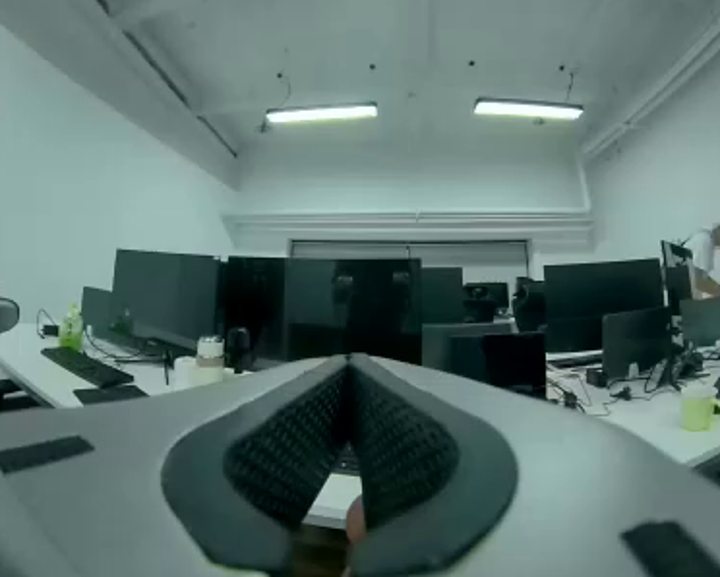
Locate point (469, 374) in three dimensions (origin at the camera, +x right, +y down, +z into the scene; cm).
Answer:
(35.2, 28.9, 94.9)

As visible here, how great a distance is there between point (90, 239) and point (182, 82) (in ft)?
7.362

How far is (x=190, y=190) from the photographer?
3243mm

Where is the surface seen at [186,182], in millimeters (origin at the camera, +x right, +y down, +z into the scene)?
(-2184, -1231, 3153)

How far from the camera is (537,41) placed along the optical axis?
1.999 metres

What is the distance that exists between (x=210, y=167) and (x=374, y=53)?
107.42 inches

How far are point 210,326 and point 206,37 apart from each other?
3.044 m

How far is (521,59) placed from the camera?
2262 mm

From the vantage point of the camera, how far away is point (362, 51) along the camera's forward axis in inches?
92.72

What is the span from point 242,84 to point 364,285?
3.441 m

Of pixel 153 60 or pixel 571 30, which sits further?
pixel 153 60

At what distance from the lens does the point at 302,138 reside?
13.014 feet

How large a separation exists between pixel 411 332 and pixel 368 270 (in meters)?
0.215

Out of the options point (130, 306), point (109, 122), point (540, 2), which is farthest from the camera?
point (109, 122)

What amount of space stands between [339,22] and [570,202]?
373.2 cm

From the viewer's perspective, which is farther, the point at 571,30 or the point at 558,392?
the point at 571,30

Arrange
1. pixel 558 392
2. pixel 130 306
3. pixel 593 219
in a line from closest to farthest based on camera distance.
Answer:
pixel 558 392 < pixel 130 306 < pixel 593 219

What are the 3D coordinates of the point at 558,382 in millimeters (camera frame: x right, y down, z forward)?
(746, 389, 1028)

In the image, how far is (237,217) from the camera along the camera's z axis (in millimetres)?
4025

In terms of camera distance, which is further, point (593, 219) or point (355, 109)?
point (593, 219)

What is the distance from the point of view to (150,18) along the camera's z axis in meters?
1.686

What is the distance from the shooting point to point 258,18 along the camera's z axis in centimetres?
189.3

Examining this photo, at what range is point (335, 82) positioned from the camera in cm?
282.9
